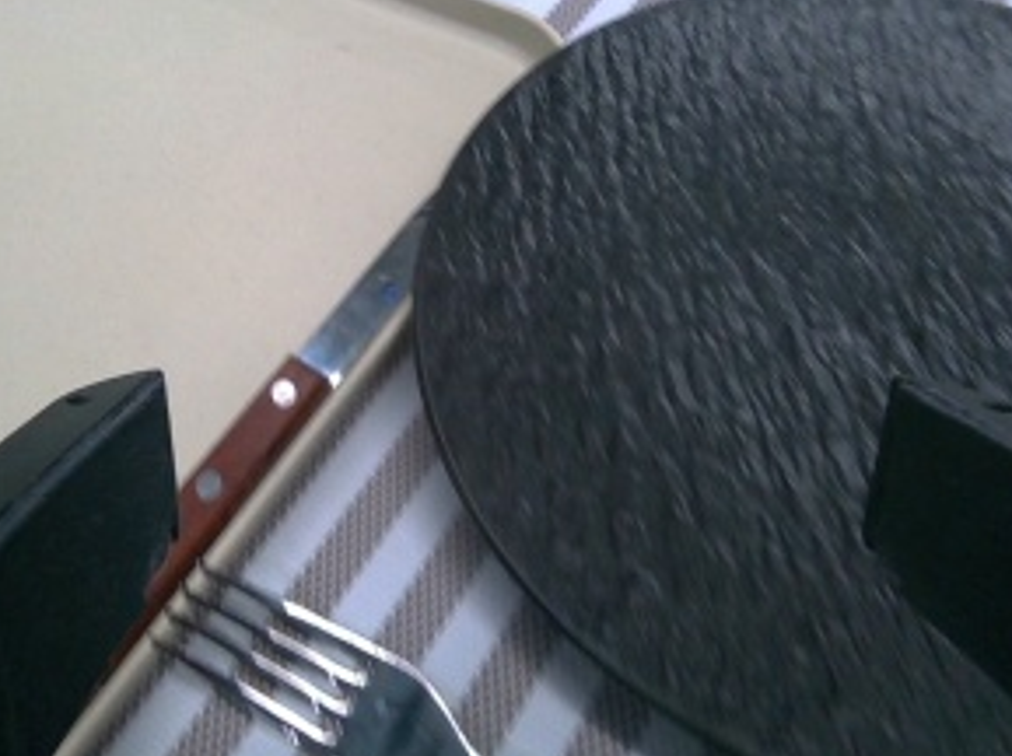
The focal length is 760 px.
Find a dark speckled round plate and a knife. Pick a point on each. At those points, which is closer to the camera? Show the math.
Dark speckled round plate: at (821, 190), depth ~ 19.7 cm
Knife: at (222, 481), depth ~ 17.7 cm
Compare the depths: 17.7 < 19.7
Closer: knife
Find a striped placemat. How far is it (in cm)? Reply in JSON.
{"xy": [369, 551], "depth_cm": 17.6}
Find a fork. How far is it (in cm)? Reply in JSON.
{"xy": [348, 698], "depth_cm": 16.0}
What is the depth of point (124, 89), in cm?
25.4
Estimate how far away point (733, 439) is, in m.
0.167
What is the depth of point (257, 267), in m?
0.217
